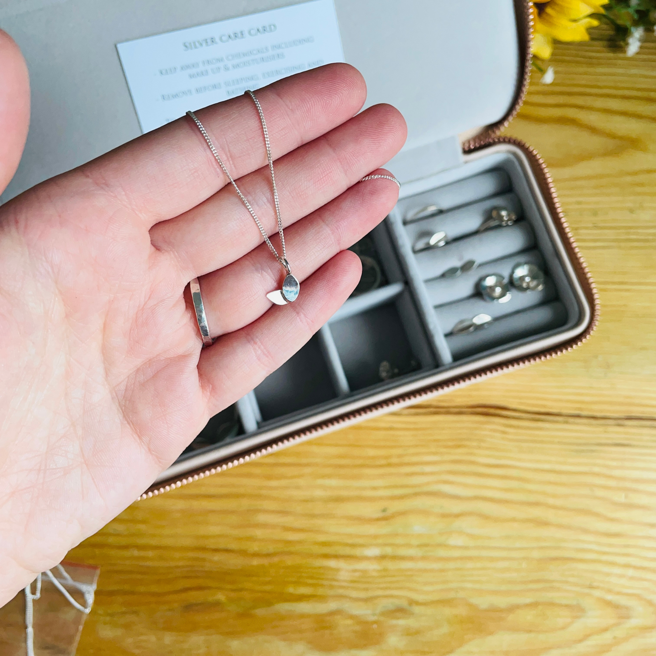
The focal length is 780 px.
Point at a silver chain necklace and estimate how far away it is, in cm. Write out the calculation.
Position in the image: (289, 279)
Edges: (246, 92), (297, 297)
Size in pixels = √((297 − 246)² + (297 − 92)²) = 211 px
True size ≈ 6.0 cm
Depth = focal length × true size ÷ size in pixels = 780 × 6.0 ÷ 211 = 22.2 cm
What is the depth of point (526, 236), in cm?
27.4
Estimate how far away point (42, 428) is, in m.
0.200
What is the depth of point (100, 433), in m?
0.208
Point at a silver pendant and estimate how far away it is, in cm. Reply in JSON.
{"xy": [286, 290], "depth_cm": 22.3}
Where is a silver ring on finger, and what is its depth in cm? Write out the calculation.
Position in the image: (200, 312)
Edges: (193, 279), (208, 346)
Size in pixels = √((208 − 193)² + (346 − 279)²) = 69 px
True size ≈ 1.9 cm
Depth = focal length × true size ÷ size in pixels = 780 × 1.9 ÷ 69 = 21.5 cm
